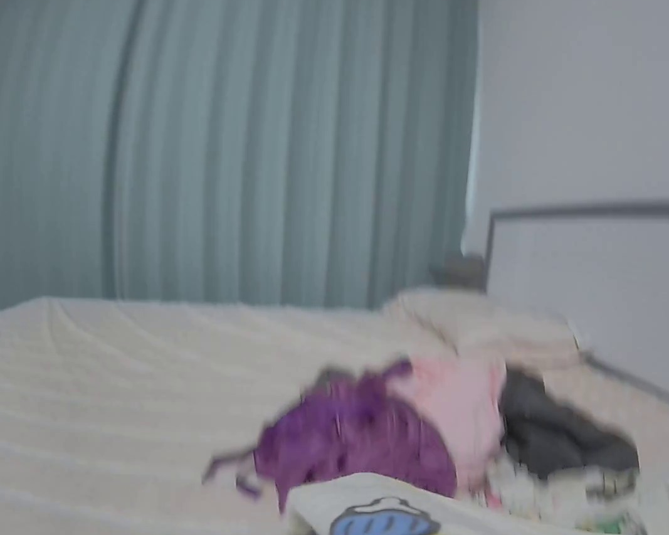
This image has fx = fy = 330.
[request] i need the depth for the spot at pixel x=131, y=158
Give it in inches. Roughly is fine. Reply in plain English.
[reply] The depth of the spot at pixel x=131, y=158 is 56 inches.
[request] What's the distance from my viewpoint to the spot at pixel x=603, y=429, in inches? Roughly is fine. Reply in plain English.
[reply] Seen from the camera, the spot at pixel x=603, y=429 lies at a depth of 12 inches.
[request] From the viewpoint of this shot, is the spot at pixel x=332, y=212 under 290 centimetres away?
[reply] Yes
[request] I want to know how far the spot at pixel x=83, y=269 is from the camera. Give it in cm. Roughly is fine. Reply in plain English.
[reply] In this image, the depth of the spot at pixel x=83, y=269 is roughly 141 centimetres.
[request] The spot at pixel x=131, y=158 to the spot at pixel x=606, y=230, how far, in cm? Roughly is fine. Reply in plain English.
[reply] The distance from the spot at pixel x=131, y=158 to the spot at pixel x=606, y=230 is 188 centimetres.
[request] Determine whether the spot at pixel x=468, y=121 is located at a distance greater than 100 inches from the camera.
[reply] No
